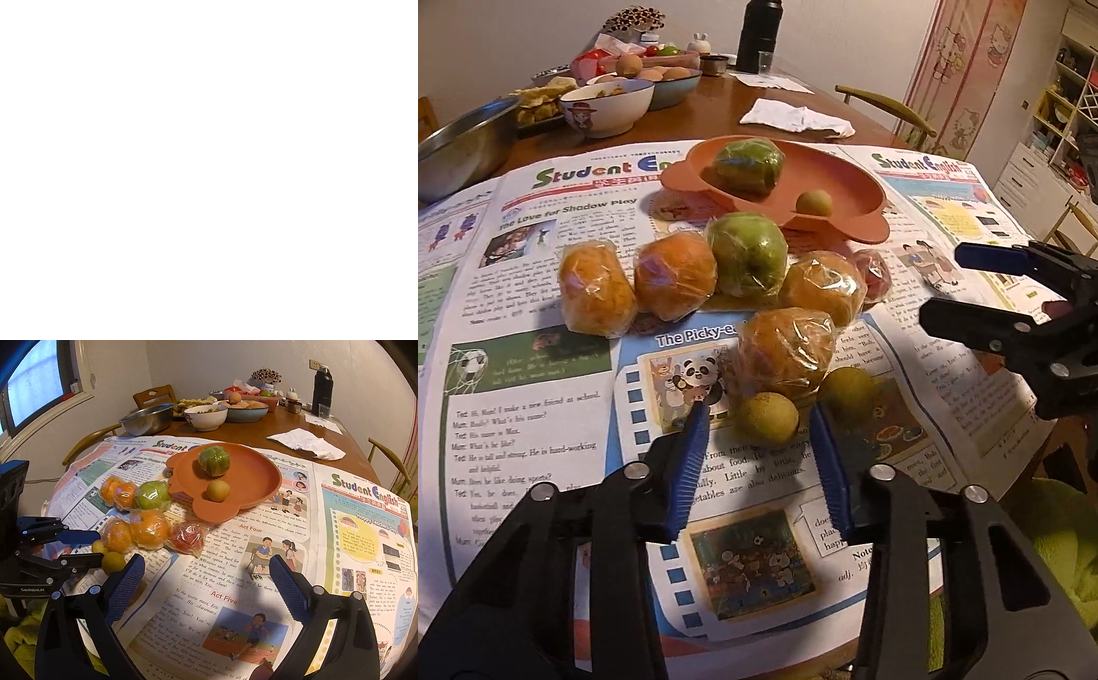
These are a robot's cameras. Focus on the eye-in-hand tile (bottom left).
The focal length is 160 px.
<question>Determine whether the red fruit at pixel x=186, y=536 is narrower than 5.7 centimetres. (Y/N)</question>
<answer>Y</answer>
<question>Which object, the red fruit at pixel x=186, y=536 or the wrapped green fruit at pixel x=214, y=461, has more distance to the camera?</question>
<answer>the wrapped green fruit</answer>
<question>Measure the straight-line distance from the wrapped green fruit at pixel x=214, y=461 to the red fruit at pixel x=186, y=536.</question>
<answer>roughly 11.3 centimetres</answer>
